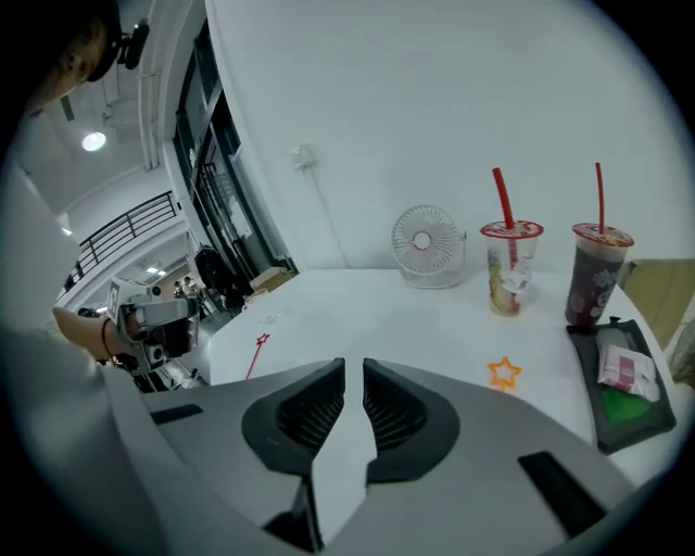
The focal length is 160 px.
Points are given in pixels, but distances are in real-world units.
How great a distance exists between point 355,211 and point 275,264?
1544 mm

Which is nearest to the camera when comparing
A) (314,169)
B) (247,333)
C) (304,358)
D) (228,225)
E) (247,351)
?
(304,358)

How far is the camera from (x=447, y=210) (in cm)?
40.3

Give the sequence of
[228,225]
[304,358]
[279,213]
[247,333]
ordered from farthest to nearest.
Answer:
[228,225] → [279,213] → [247,333] → [304,358]

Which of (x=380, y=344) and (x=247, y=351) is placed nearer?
(x=380, y=344)

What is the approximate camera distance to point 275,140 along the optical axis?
0.57m

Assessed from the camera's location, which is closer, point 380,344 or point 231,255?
point 380,344

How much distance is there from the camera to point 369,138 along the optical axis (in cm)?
40.2

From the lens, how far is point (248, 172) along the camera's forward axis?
1319 mm

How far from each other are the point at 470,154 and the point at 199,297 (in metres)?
5.17

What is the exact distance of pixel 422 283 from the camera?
0.36 meters

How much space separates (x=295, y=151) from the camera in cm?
52.6

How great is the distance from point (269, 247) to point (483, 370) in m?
2.01

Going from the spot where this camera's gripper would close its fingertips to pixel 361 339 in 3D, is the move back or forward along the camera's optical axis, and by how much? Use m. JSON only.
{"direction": "forward", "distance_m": 0.196}

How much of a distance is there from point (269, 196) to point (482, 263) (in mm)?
978

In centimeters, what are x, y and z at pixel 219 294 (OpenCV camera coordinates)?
(-276.3, 31.4, 292.7)

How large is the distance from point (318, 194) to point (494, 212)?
618 mm

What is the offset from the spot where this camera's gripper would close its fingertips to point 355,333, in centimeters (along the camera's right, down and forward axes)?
(1.8, 5.7, 21.6)

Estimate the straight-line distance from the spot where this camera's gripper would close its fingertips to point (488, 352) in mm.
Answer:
217

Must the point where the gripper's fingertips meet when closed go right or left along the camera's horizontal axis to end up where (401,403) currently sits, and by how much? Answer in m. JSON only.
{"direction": "right", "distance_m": 0.031}

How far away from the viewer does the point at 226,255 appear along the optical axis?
2719 millimetres

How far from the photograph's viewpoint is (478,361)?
0.17 metres

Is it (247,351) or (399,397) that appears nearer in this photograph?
(399,397)

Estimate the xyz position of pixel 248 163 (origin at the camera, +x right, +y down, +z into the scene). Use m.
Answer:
(-1.006, -1.153, 1.255)

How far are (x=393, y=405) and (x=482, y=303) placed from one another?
0.29 meters

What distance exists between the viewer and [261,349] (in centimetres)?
38.4

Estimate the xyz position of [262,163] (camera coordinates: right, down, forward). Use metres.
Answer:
(-0.455, -0.605, 0.681)
